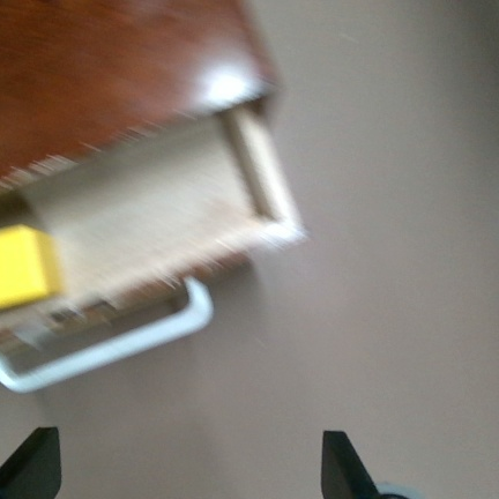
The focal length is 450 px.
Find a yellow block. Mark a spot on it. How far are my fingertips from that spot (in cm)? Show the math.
Where the fingertips would meet: pixel (195, 441), depth: about 16.4 cm
Yellow block: pixel (9, 260), depth: about 32.0 cm
Ahead = object depth - fingertip depth = 32.0 - 16.4 = 15.6 cm
Right of the fingertips: about -14.4 cm
Down from the fingertips: about -7.3 cm
Distance = sqrt(ahead^2 + right^2 + down^2) = sqrt(15.6^2 + (-14.4)^2 + (-7.3)^2) = 22.5 cm
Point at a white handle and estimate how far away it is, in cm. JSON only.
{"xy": [194, 317], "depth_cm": 34.5}
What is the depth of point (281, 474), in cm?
47.9
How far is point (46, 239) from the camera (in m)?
0.35
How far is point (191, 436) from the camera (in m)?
0.48
